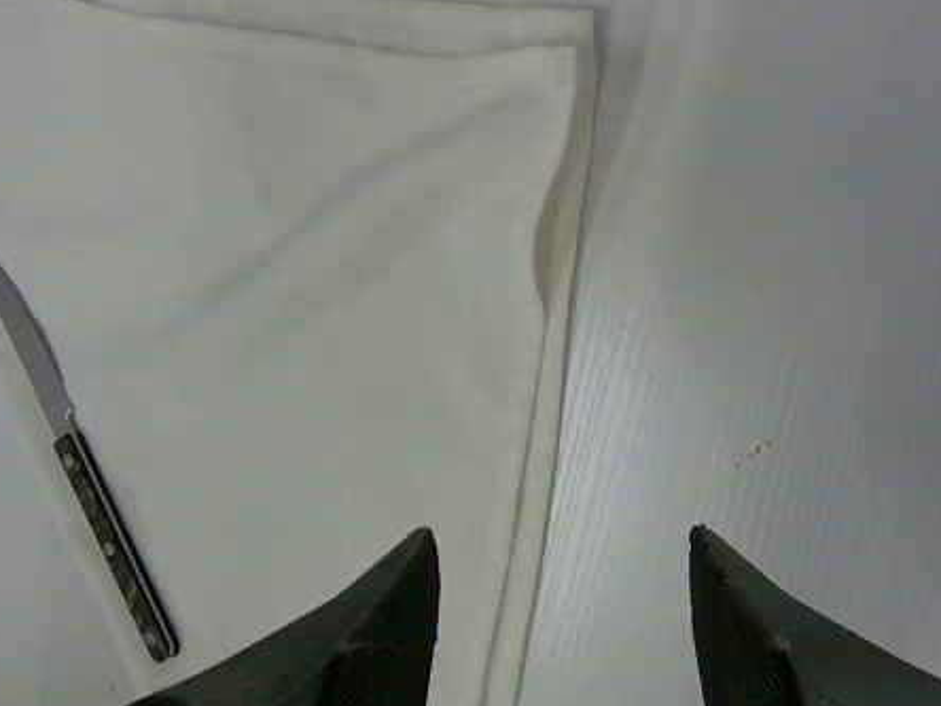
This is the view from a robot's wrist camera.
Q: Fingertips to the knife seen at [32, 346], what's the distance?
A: 36.0 centimeters
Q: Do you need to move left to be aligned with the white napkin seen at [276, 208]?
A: yes
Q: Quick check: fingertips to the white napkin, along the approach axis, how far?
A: 19.1 centimeters
